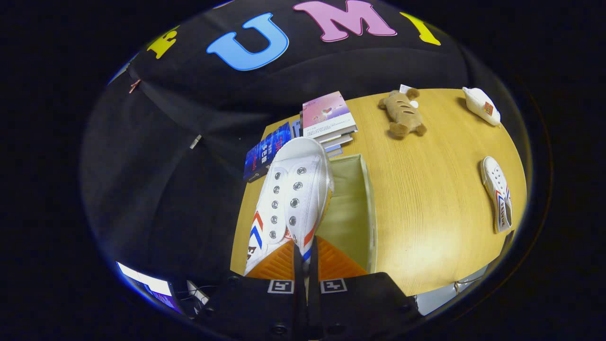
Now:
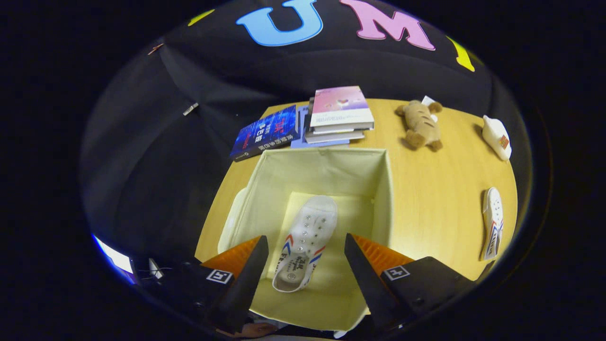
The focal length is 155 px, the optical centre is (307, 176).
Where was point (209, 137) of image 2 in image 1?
[220, 163]
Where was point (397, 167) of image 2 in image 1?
[388, 158]
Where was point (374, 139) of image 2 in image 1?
[363, 137]
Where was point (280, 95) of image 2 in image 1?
[274, 113]
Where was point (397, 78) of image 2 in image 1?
[373, 73]
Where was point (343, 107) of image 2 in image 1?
[328, 116]
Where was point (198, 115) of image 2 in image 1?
[204, 146]
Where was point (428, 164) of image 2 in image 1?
[417, 149]
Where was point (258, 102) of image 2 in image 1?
[256, 123]
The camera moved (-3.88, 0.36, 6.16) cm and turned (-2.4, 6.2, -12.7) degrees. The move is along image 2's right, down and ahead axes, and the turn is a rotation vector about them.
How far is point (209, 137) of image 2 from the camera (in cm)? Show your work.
Same point in image 1: (220, 163)
Lens distortion: too large to triangulate
Estimated depth ≈ 81.3 cm
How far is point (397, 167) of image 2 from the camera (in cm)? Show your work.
Same point in image 1: (388, 158)
Lens distortion: too large to triangulate
Estimated depth ≈ 35.2 cm
